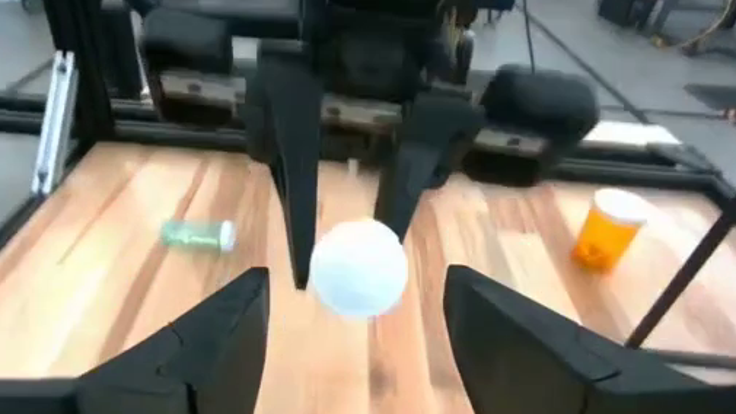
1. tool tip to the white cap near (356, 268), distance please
13 mm
